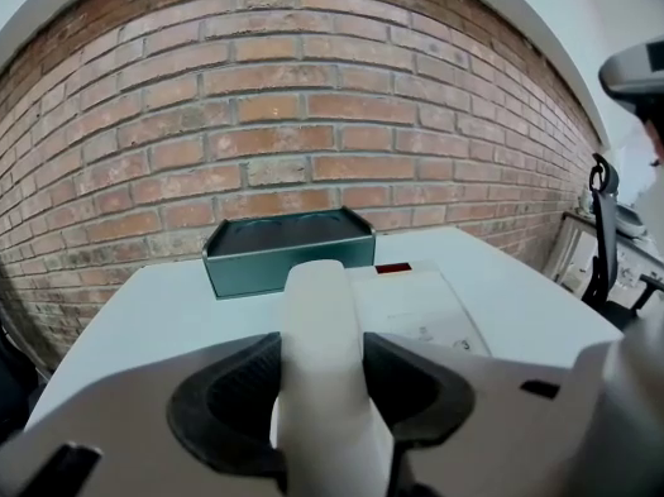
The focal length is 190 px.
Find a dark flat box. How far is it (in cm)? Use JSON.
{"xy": [287, 249], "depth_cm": 24.6}
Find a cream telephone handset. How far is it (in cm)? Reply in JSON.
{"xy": [325, 386], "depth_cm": 8.1}
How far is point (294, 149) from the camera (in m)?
0.332
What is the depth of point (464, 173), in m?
0.431
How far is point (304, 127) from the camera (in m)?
0.320
